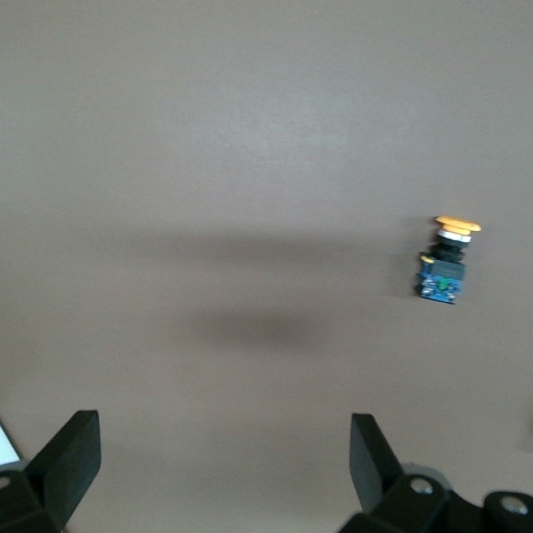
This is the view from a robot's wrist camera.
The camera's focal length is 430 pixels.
Distance the end effector must still advance to come level with the orange-capped button at (x=445, y=261), in meters?
Answer:
around 0.250 m
on the wrist cam picture how far up or down is the orange-capped button at (x=445, y=261) from where the fingers aim
Report lengths in meters.
Answer:
0.037 m up
Figure out whether the orange-capped button at (x=445, y=261) lies left or right of the hand.
Answer:
right
